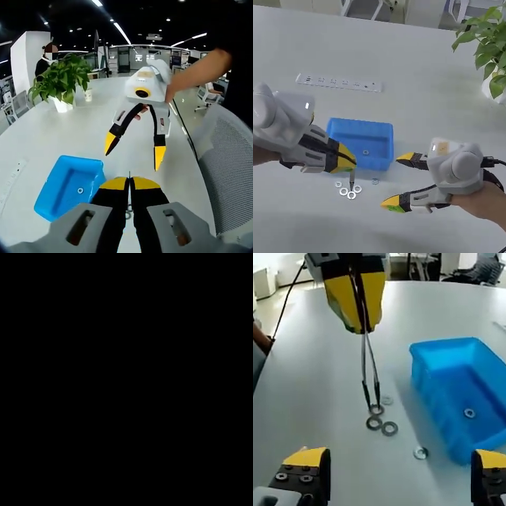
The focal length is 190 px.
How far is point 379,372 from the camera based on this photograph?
288 millimetres

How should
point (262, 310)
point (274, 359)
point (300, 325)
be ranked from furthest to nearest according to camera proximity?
point (262, 310) → point (300, 325) → point (274, 359)

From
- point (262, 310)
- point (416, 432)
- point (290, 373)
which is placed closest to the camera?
point (416, 432)

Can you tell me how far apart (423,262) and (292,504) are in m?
2.446

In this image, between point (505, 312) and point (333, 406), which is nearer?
point (333, 406)

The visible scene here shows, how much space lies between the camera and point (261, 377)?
284mm

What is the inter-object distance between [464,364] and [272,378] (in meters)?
0.324

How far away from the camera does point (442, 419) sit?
189mm

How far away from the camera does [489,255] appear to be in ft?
5.276

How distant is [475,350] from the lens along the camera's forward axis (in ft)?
0.875

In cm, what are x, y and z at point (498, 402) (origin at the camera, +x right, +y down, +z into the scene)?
(16.5, 3.5, 22.0)

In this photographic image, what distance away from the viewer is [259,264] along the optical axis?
3030 millimetres

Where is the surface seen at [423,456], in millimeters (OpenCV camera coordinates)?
(44, 83, 183)

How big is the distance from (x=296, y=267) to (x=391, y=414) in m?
4.539

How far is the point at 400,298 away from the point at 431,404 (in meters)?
0.448

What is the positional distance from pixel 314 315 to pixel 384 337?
0.230 meters

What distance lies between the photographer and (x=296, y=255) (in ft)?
10.539

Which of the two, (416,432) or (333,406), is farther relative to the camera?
(333,406)

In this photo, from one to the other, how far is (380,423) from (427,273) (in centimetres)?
252.4

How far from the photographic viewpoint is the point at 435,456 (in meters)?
0.182

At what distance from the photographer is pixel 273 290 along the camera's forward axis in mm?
3367

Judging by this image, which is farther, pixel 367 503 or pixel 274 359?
pixel 274 359

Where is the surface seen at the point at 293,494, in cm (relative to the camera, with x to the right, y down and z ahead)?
(-5.3, 6.9, 8.7)
